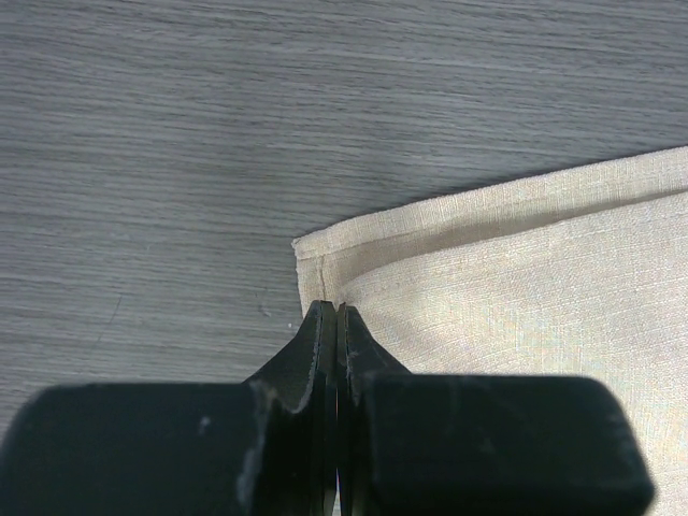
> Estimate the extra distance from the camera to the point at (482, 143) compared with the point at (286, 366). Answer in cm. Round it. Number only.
8
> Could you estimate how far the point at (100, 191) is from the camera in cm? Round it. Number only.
17
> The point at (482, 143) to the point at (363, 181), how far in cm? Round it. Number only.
5
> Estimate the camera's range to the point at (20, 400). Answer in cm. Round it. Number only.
19
